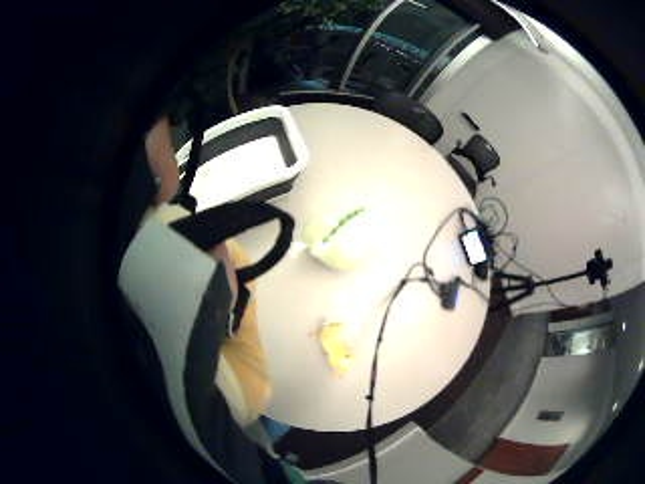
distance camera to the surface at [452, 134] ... 131.8 cm.
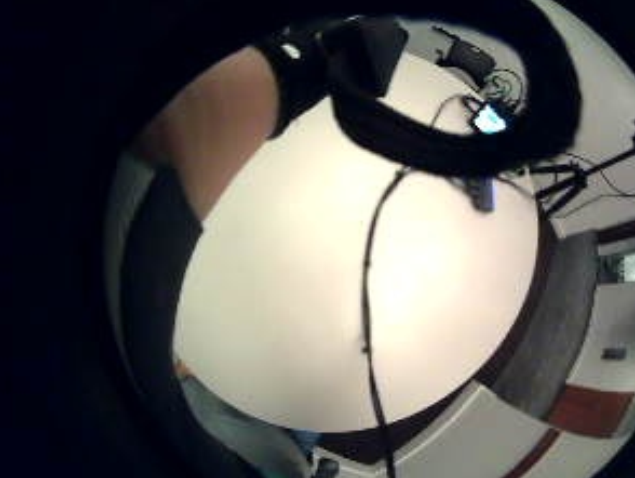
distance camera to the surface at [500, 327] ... 16.2 cm.
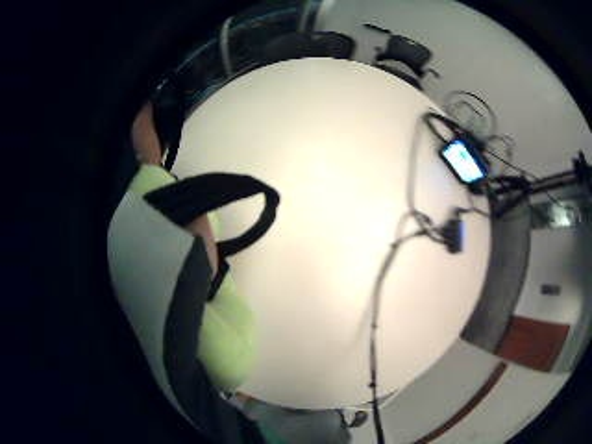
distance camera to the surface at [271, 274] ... 22.7 cm.
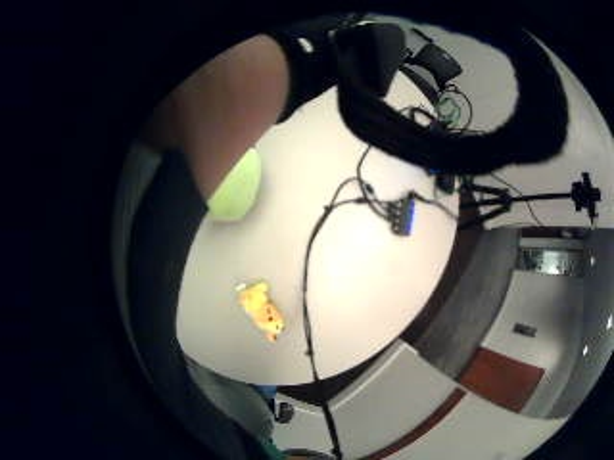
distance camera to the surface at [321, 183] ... 28.3 cm.
